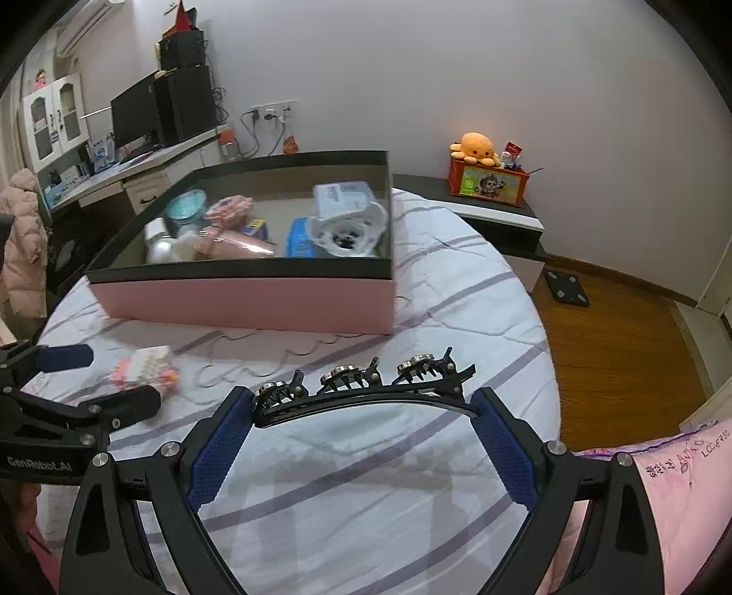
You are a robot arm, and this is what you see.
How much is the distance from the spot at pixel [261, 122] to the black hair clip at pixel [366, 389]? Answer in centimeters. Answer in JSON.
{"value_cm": 148.5}
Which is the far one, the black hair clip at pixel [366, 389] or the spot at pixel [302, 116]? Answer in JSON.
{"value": "spot at pixel [302, 116]"}
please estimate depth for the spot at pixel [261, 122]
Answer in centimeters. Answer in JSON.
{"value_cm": 110.5}
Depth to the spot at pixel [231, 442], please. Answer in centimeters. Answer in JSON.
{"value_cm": 8.5}
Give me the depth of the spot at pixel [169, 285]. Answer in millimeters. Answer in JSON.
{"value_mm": 166}
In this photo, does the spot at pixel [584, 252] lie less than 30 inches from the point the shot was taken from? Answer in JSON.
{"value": false}
